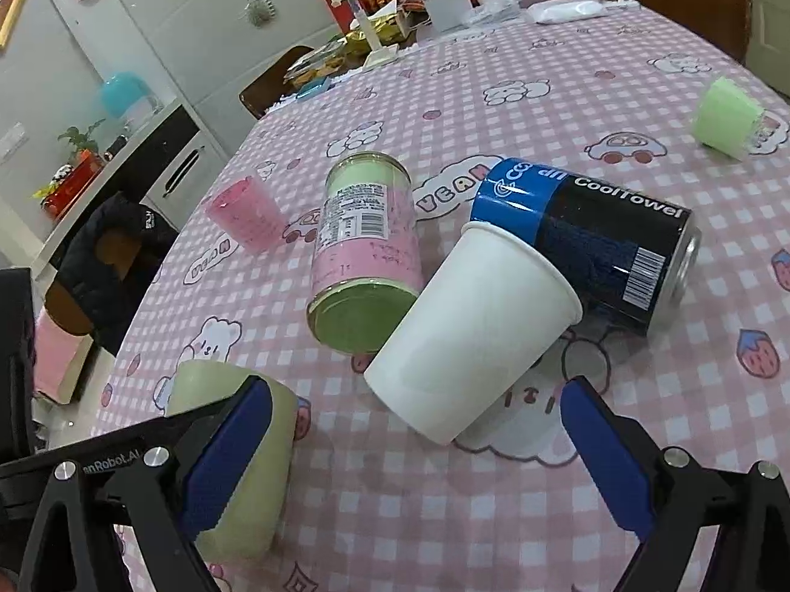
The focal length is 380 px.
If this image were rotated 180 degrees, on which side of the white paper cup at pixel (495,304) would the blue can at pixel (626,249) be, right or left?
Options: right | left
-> left
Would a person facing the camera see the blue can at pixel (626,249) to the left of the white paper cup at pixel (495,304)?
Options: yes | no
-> yes
